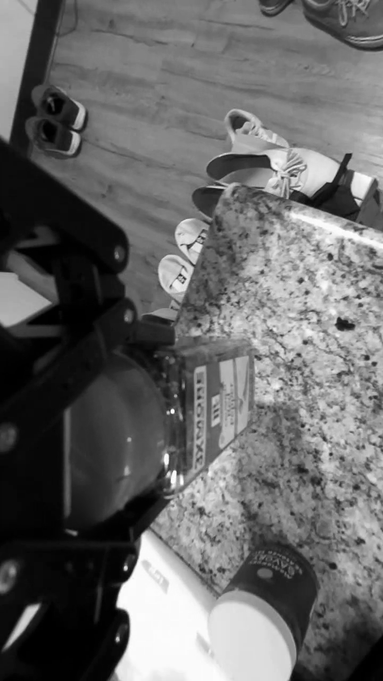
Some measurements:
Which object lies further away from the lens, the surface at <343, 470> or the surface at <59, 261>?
The surface at <343, 470>
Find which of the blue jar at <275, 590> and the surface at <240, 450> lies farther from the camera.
The surface at <240, 450>
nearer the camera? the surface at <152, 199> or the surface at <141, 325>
The surface at <141, 325>
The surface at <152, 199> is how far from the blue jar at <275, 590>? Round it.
137 cm
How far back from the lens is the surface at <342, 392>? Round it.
30 cm
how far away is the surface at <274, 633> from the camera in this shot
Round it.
26 cm
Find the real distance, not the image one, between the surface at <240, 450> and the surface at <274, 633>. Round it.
13 cm
